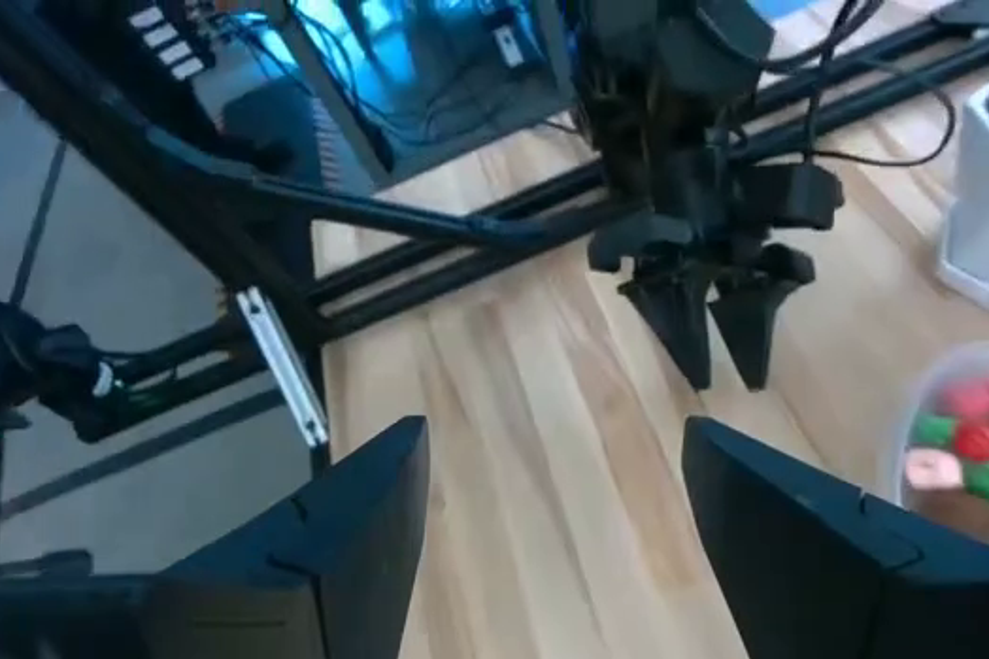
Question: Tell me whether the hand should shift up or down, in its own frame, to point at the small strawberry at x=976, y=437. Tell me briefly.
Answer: It's down in the gripper's frame.

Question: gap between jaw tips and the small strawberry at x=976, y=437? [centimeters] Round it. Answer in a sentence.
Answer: The gap from the gripper tips to the small strawberry at x=976, y=437 is around 38 centimetres.

